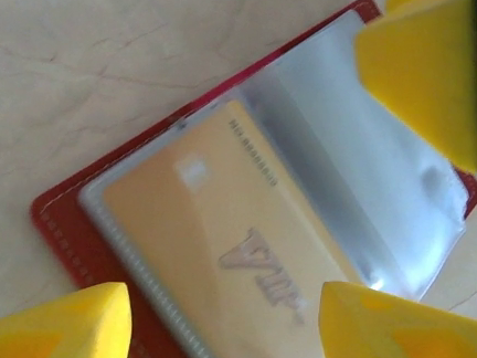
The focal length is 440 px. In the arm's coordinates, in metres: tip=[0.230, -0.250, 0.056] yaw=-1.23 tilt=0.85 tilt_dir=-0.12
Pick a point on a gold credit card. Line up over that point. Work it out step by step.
Gold credit card: pixel (228, 251)
Spot straight below the gripper: (176, 298)
Error right in the picture ≈ 0.016 m
Error up in the picture ≈ 0.012 m
Picture right, in the arm's axes = (cos(yaw), sin(yaw)) = (cos(-1.23), sin(-1.23)) = (0.334, -0.942)
Picture up, in the arm's axes = (-sin(yaw), cos(yaw)) = (0.942, 0.334)
Move = error right · picture right + error up · picture up = 0.016 · (0.334, -0.942) + 0.012 · (0.942, 0.334) = (0.017, -0.011) m
Goal = tip + move = (0.230, -0.250) + (0.017, -0.011) = (0.247, -0.261) m
Length of the move = √(0.017² + (-0.011)²) = 0.02025 m
Already lined up (within 0.02 m)? 0.02025 ≥ 0.02, so no
